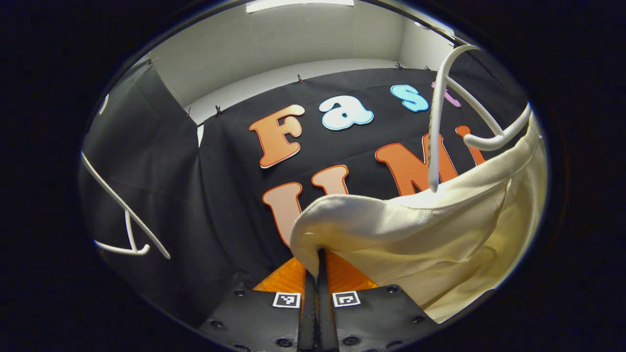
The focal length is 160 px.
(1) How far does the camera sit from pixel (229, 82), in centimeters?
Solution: About 137.8 cm.
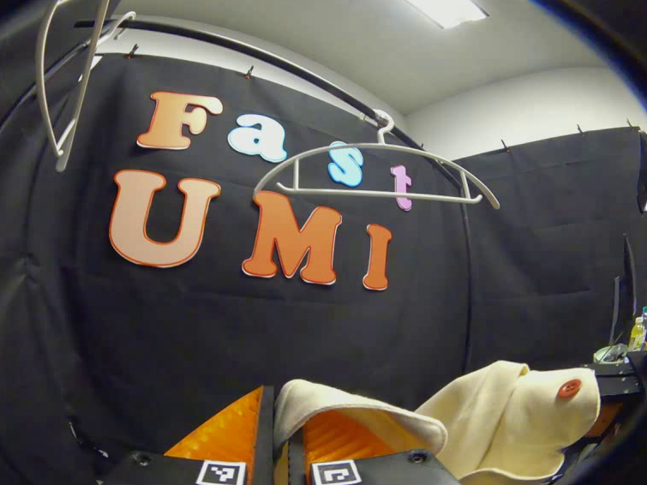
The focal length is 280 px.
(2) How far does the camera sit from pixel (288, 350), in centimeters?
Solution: About 79.0 cm.
